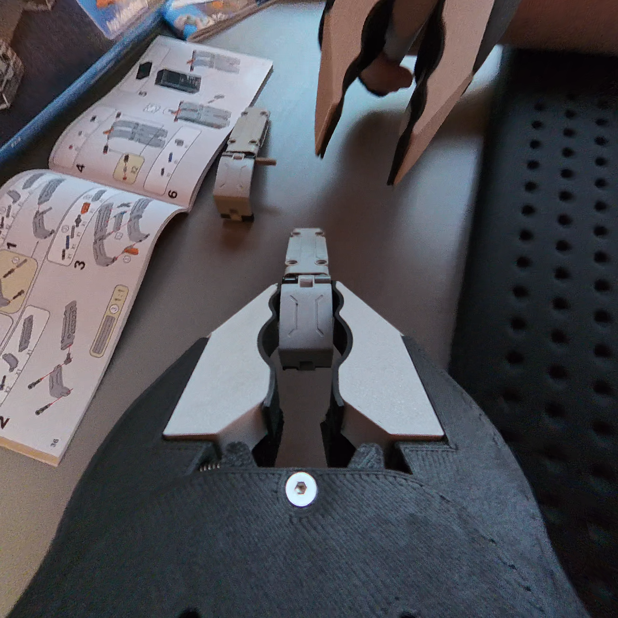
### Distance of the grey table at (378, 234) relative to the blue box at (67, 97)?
Estimated: 256 mm.

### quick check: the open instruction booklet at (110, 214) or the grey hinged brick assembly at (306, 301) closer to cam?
It's the grey hinged brick assembly.

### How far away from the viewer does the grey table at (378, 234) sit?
Its depth is about 197 mm.

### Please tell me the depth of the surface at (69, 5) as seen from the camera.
I'd say 186 mm.

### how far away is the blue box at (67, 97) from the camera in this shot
About 195 mm from the camera.

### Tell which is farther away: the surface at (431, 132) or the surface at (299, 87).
It would be the surface at (299, 87).

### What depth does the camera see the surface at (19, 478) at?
It's about 144 mm away.

